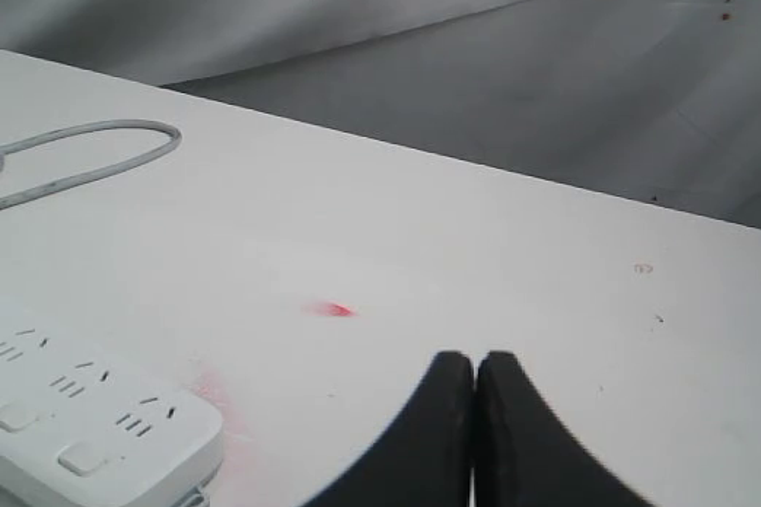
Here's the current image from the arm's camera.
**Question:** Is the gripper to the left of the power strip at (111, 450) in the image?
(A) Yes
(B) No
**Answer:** B

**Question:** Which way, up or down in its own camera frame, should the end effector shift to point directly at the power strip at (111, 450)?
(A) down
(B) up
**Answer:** A

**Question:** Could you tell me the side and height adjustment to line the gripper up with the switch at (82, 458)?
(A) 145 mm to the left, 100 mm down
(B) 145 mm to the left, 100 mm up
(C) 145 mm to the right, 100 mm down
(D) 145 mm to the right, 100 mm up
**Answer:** A

